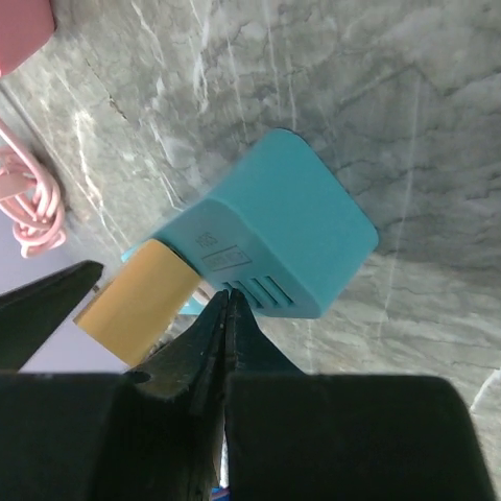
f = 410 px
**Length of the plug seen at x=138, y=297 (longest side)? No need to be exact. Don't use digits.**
forty-one millimetres

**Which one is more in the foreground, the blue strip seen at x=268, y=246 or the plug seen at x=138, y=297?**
the blue strip

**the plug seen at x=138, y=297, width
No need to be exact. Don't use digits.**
twenty-seven millimetres

